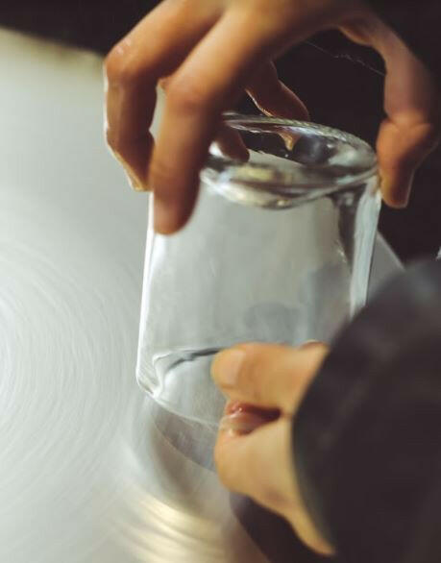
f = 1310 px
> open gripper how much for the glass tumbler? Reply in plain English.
7.3 cm, roughly.
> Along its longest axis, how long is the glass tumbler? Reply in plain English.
About 10.5 cm.
